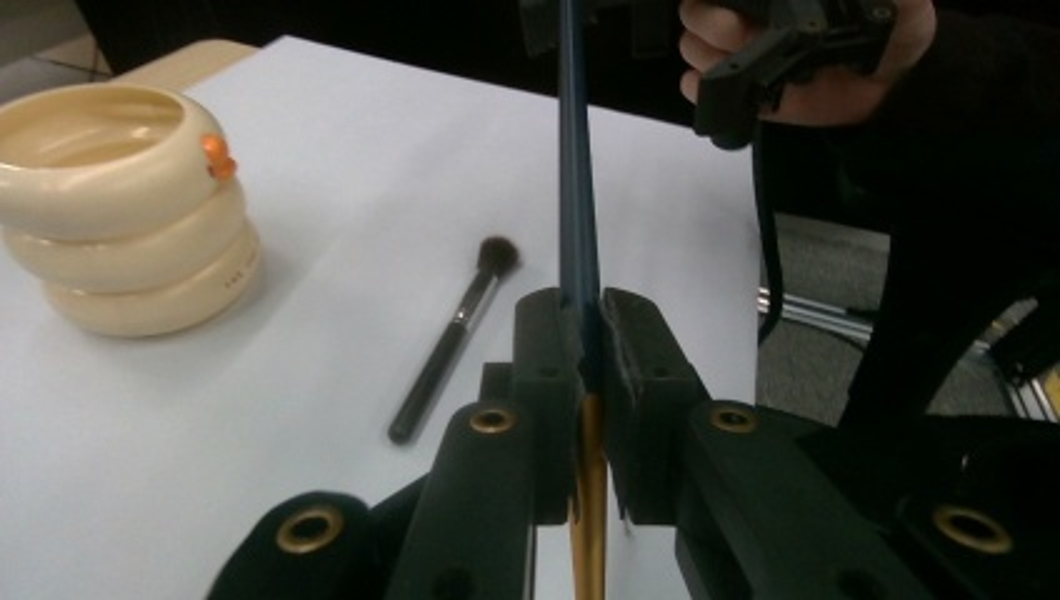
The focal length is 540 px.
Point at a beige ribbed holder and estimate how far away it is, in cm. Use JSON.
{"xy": [131, 231], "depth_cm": 24.0}
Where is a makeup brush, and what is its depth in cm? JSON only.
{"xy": [498, 256], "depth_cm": 33.6}
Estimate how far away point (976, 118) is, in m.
0.278
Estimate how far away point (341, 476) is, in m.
0.244
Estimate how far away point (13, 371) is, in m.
0.264
